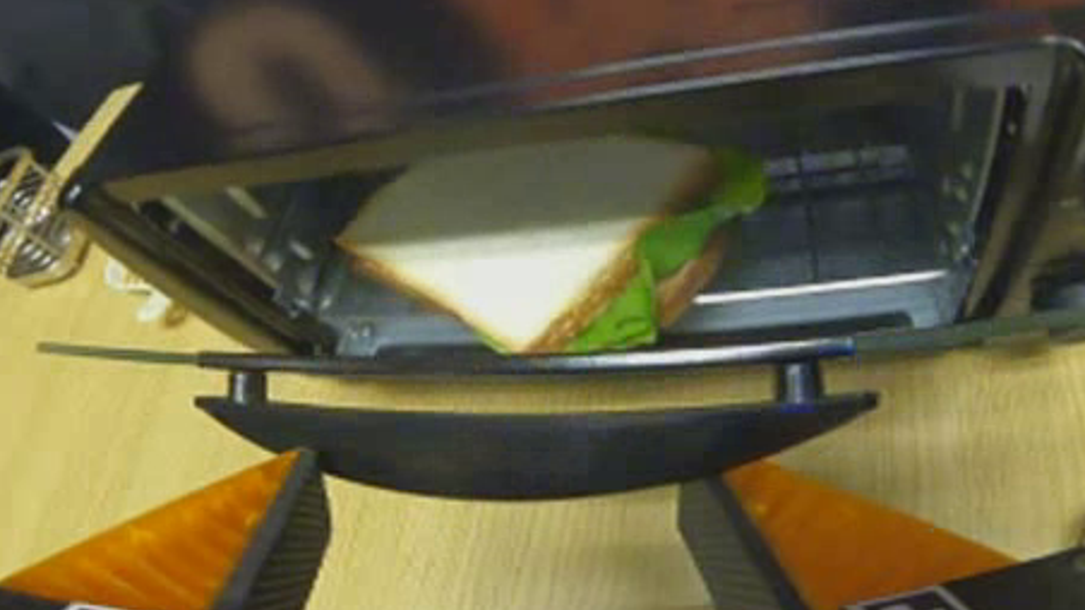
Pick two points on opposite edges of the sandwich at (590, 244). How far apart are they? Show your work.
Real size ≈ 15.7 cm
Opposite edges: (355, 264), (729, 233)
Size in pixels = √((729 - 355)² + (264 - 233)²) = 375 px
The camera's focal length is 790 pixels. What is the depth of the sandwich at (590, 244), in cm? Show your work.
Depth = focal length · real size / size in pixels = 790 · 15.7 / 375 = 33.1 cm
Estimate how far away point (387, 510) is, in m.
0.327
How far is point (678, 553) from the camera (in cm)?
26.4
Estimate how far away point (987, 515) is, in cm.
22.0
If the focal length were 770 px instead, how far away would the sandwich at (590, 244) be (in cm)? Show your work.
Depth = focal length · real size / size in pixels = 770 · 15.7 / 375 = 32.2 cm
